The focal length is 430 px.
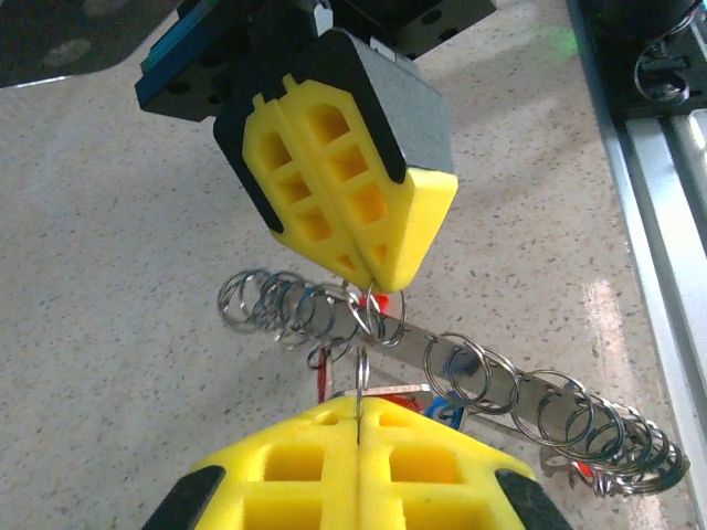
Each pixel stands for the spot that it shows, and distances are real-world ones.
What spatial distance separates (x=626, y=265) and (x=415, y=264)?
20.5 centimetres

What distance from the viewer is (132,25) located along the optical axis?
3.57 inches

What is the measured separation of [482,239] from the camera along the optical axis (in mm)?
298

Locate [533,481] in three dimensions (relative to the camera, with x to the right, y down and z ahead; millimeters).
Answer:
(26, 31, 61)

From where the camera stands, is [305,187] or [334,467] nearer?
[334,467]

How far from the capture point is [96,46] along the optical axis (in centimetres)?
8.9

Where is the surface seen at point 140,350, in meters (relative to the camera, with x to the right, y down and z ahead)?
(-0.156, 0.063, 0.314)

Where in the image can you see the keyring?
(530, 394)

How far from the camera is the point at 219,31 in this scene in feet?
0.373

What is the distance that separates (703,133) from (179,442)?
1.360 ft

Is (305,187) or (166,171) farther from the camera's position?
(166,171)

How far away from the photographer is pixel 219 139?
126mm

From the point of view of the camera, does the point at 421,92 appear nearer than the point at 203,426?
Yes

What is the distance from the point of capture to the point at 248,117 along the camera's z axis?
0.391 ft

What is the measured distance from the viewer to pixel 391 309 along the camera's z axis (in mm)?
287

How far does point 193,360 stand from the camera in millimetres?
301

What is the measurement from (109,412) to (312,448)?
0.285 m

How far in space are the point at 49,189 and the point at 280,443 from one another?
0.479 m
